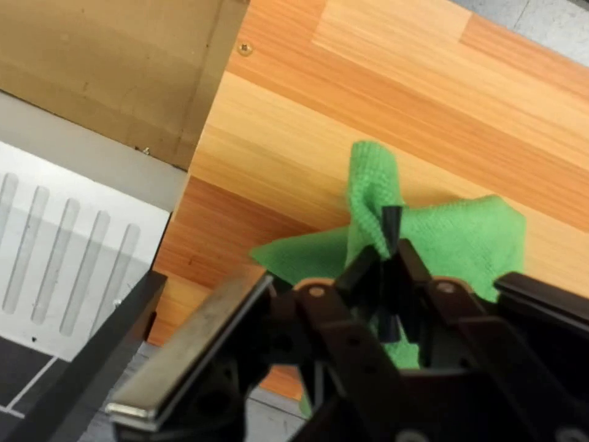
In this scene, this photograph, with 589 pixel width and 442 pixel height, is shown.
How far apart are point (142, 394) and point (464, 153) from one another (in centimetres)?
21.3

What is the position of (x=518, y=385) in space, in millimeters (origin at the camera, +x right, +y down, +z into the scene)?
(41, 30, 80)

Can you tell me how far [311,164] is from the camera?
251 mm

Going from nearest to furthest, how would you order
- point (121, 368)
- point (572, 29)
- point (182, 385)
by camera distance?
point (182, 385)
point (121, 368)
point (572, 29)

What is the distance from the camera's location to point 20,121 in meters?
0.308

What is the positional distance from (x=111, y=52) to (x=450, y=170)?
0.842 feet

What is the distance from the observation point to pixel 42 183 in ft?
0.863

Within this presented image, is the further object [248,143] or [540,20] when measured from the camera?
[540,20]

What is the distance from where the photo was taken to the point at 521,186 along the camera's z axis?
247 millimetres

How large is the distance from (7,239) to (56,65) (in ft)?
0.475

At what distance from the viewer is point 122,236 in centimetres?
26.9

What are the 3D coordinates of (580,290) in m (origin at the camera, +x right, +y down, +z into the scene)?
(0.169, 0.041, 0.260)

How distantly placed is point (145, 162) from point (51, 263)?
10.1cm

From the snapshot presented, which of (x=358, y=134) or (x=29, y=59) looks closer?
(x=358, y=134)

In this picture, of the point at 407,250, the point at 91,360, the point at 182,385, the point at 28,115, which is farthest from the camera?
the point at 28,115

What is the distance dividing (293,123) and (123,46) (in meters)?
0.170

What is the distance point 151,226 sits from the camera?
0.267 metres

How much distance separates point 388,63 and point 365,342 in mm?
180

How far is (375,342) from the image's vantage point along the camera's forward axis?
9.5 cm

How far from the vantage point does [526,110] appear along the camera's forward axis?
0.237 meters

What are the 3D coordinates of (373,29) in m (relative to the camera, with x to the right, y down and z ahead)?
(0.041, -0.099, 0.232)

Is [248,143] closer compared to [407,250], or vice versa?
[407,250]

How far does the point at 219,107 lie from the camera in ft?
0.809
